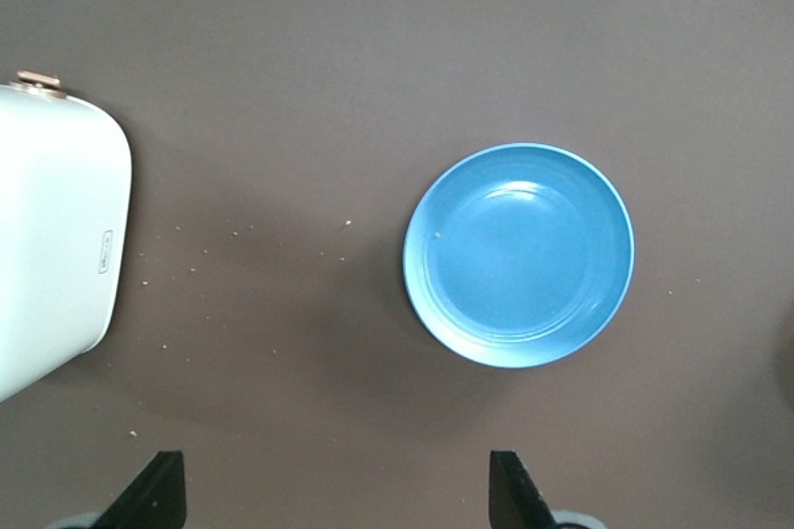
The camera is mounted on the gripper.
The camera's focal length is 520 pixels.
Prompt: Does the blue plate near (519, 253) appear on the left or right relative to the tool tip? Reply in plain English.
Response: Right, I think.

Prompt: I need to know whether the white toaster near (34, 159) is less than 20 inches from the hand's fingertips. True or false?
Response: true

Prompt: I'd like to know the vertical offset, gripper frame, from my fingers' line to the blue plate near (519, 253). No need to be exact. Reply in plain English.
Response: Moving 2 inches up aligns it.

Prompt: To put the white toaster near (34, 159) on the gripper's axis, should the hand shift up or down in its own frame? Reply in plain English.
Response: Shift up.

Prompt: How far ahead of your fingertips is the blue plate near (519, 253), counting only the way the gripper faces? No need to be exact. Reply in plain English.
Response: The blue plate near (519, 253) is 12 inches ahead.

